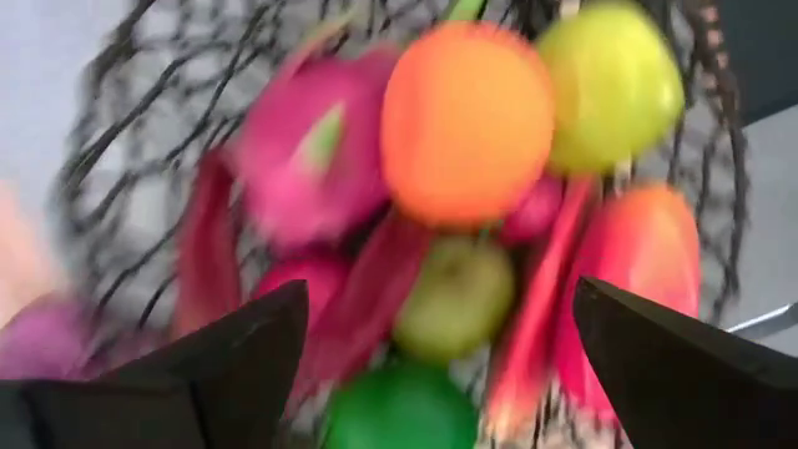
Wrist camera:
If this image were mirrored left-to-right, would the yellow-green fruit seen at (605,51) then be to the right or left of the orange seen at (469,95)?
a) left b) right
a) left
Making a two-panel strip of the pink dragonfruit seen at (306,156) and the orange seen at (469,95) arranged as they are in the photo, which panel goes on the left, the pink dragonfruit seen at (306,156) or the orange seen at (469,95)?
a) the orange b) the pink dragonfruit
b) the pink dragonfruit
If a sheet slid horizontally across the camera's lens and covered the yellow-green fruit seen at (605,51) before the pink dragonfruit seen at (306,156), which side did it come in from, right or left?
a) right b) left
a) right
